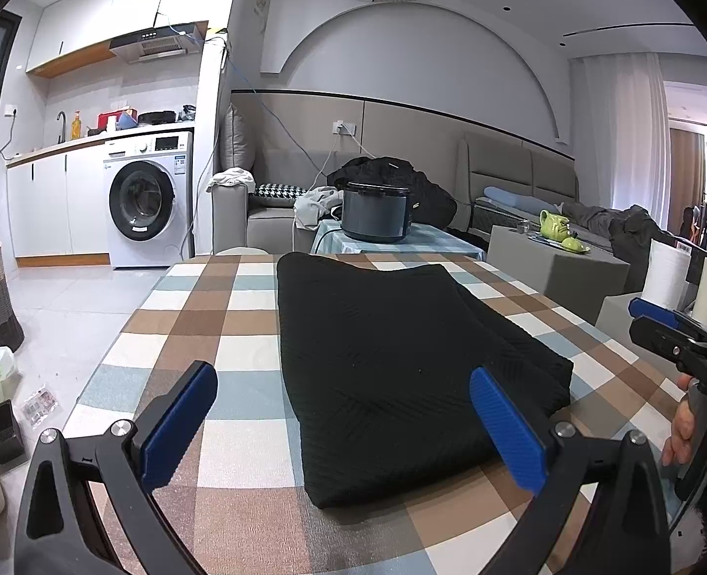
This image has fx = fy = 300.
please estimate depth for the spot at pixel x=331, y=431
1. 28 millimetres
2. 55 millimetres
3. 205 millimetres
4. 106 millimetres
3
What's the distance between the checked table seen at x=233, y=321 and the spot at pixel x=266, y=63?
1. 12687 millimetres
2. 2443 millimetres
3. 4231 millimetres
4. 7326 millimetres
2
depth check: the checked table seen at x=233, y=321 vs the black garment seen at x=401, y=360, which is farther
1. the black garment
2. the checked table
2
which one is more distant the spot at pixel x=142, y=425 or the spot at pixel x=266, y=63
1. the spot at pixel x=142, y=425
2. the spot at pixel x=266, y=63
2
